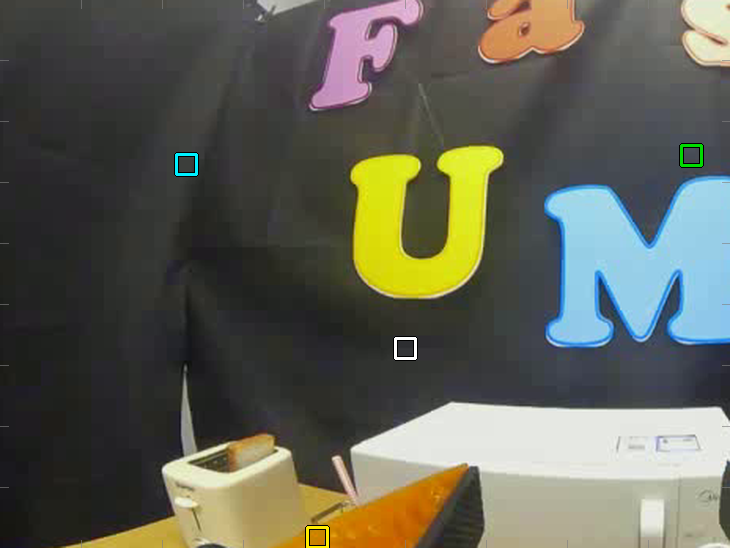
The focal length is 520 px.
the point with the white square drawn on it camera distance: 923 mm
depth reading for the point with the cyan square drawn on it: 1184 mm
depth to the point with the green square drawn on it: 677 mm
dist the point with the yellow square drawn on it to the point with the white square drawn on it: 817 mm
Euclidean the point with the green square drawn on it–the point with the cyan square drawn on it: 1090 mm
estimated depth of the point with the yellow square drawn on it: 114 mm
